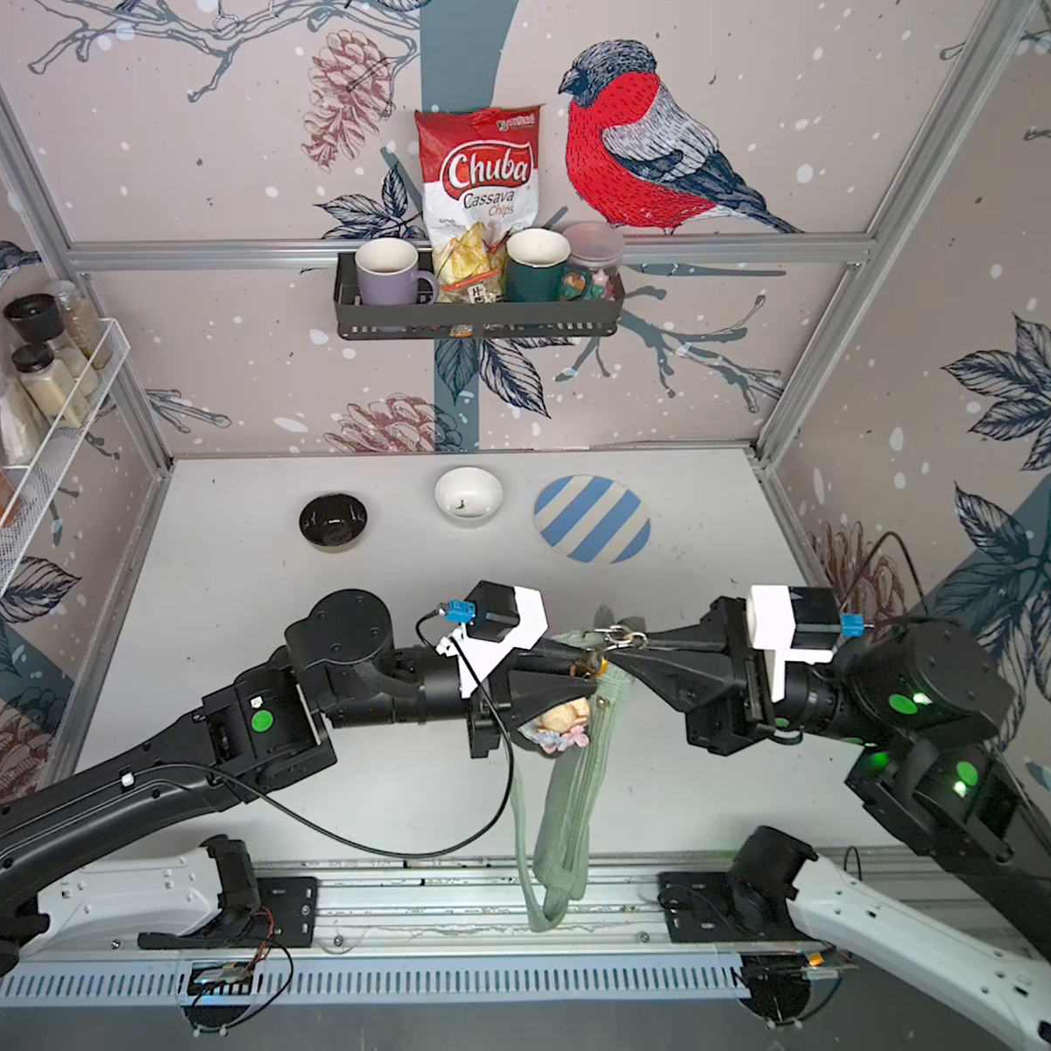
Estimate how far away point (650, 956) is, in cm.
72.0
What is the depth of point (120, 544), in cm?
115.3
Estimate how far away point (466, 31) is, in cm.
77.5
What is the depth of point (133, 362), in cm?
110.7
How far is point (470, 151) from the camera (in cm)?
78.3
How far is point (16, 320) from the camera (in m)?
0.777
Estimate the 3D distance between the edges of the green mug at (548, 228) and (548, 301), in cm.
9.8
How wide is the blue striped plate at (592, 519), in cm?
20.7
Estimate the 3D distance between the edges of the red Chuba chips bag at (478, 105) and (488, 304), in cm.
23.7
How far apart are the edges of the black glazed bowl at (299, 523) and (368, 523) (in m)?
0.115
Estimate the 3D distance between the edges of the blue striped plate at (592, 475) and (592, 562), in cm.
18.4
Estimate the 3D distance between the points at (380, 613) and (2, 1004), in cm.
70.4
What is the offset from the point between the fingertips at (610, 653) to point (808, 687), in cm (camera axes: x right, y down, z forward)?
13.5, 1.9, -1.9
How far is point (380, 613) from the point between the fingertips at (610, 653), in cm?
17.4
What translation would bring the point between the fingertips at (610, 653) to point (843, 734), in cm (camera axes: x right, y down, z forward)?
16.5, 5.5, -1.1
